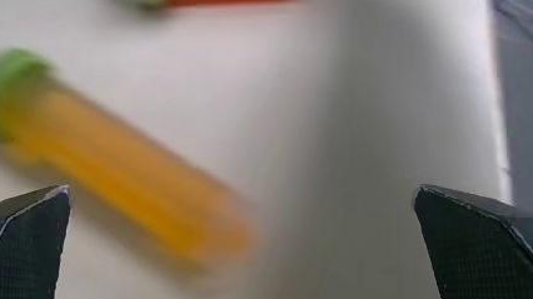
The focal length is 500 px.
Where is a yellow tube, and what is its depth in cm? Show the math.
Location: (48, 123)
Edge pixels: (95, 194), (138, 131)
Span in the image = √((138 − 95)² + (194 − 131)²) = 76 px
Real span ≈ 2.8 cm
Depth = focal length × real span ÷ span in the image = 500 × 2.8 ÷ 76 = 18.4 cm
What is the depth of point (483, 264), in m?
0.075
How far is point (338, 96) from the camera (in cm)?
24.6
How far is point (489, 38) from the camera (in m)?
0.319
